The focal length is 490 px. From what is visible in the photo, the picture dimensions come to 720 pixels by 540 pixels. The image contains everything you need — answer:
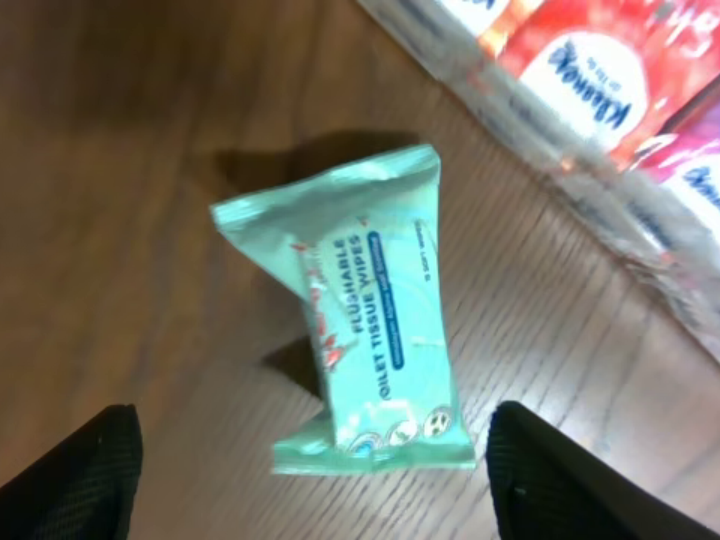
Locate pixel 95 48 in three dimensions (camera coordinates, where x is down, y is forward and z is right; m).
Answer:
(-0.087, 0.182, -0.104)

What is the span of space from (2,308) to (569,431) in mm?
259

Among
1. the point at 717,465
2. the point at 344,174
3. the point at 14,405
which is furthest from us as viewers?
the point at 717,465

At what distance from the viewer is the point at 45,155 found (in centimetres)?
18.7

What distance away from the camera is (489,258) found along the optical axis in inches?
8.42

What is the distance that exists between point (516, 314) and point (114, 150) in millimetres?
183

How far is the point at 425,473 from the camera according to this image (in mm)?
229

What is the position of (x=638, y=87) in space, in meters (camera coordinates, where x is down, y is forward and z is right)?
(-0.053, 0.147, 0.080)

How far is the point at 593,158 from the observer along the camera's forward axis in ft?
0.52

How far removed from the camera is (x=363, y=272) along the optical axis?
16.9 cm

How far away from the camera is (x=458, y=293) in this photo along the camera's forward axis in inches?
8.49

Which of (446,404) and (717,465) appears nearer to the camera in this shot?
(446,404)

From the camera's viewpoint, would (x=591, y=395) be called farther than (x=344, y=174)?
Yes

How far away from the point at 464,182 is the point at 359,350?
8.6 centimetres

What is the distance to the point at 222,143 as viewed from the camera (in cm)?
19.3

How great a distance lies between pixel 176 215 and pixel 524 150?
0.14 metres

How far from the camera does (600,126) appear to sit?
0.15 meters

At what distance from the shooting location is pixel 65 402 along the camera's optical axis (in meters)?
0.21

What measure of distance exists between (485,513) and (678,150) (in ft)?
0.58

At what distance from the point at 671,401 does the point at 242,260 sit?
205mm

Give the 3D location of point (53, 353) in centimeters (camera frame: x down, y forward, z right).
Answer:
(3.7, 20.2, -13.4)

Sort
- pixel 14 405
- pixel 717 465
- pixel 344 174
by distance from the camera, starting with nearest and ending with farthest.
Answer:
pixel 344 174
pixel 14 405
pixel 717 465

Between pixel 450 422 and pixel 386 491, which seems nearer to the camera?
pixel 450 422
